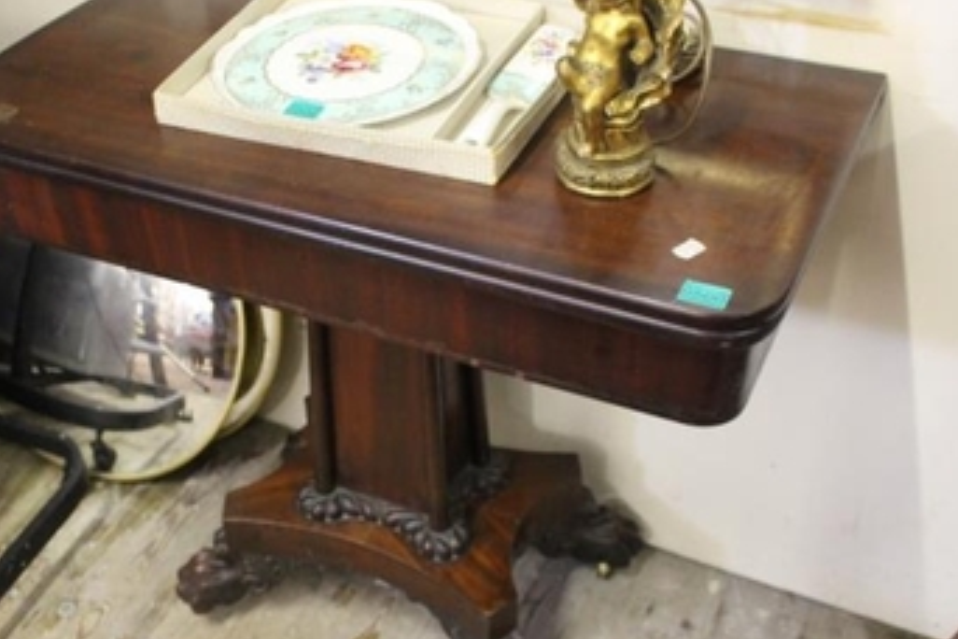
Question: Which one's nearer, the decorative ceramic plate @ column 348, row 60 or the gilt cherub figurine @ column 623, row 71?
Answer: the gilt cherub figurine

